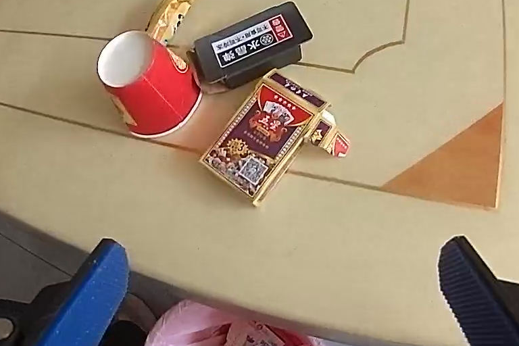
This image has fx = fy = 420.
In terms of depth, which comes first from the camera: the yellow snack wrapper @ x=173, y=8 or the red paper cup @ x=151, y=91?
The red paper cup.
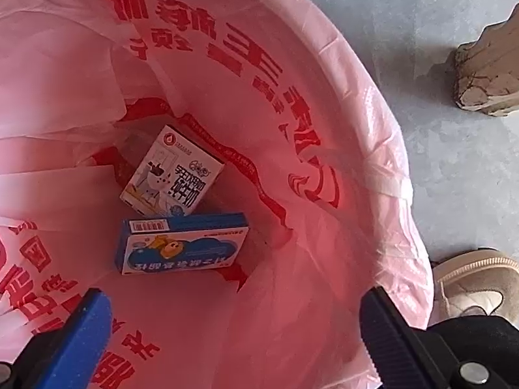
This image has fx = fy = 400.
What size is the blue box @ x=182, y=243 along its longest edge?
11.4 cm.
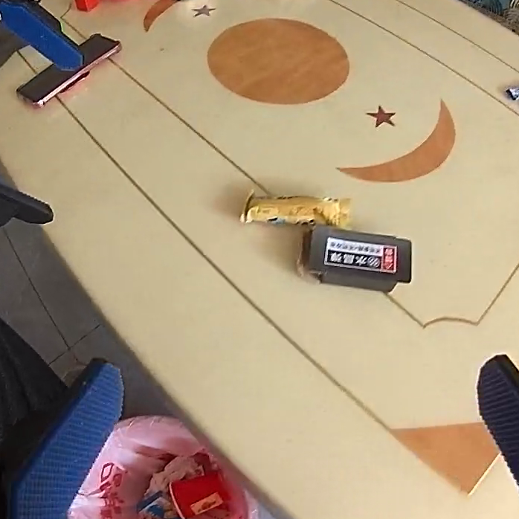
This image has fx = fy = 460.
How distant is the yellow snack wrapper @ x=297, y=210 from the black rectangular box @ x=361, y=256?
7.8 cm.
